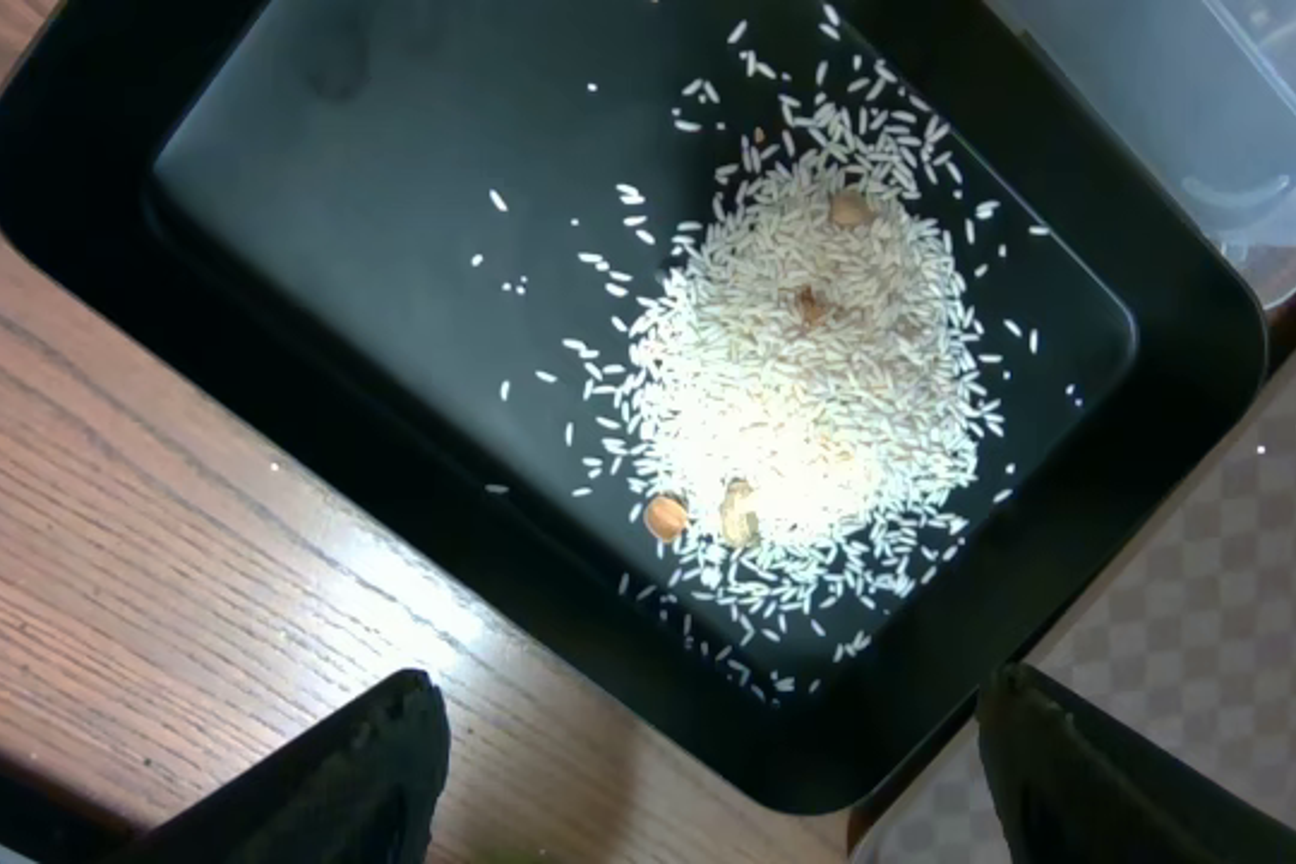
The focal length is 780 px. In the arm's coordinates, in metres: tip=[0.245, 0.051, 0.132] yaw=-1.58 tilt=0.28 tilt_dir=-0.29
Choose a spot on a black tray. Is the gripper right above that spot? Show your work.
Black tray: pixel (150, 166)
Where the gripper would land: (666, 457)
Gap right in the image ≈ -0.140 m
Gap up in the image ≈ 0.081 m
Image right, in the arm's axes = (cos(yaw), sin(yaw)) = (cos(-1.58), sin(-1.58)) = (-0.009, -1.000)
Image up, in the arm's axes = (-sin(yaw), cos(yaw)) = (1.000, -0.009)
Move = gap right · image right + gap up · image up = -0.140 · (-0.009, -1.000) + 0.081 · (1.000, -0.009) = (0.082, 0.139) m
New position = tip + move = (0.245, 0.051) + (0.082, 0.139) = (0.327, 0.190) m
Distance to move = √(0.082² + 0.139²) = 0.161 m
Lined up (within 0.02 m)? 0.161 ≥ 0.02, so no
